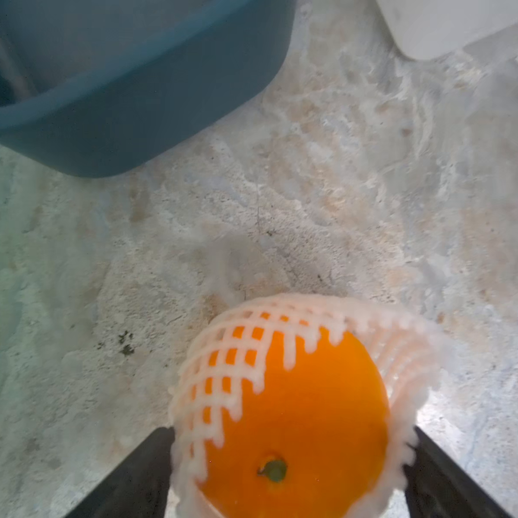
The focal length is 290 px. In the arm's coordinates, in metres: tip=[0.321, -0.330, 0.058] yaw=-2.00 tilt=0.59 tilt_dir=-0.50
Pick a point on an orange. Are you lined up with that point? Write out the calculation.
Orange: pixel (301, 416)
Where the gripper would land: (289, 432)
Error right in the image ≈ 0.003 m
Error up in the image ≈ 0.009 m
Image right, in the arm's axes = (cos(yaw), sin(yaw)) = (cos(-2.00), sin(-2.00)) = (-0.416, -0.909)
Image up, in the arm's axes = (-sin(yaw), cos(yaw)) = (0.909, -0.416)
Move = error right * image right + error up * image up = 0.003 * (-0.416, -0.909) + 0.009 * (0.909, -0.416) = (0.007, -0.006) m
New position = tip + move = (0.321, -0.330) + (0.007, -0.006) = (0.328, -0.336) m
Distance to move = sqrt(0.007^2 + (-0.006)^2) = 0.009 m
Lined up (within 0.02 m)? 0.009 < 0.02, so yes
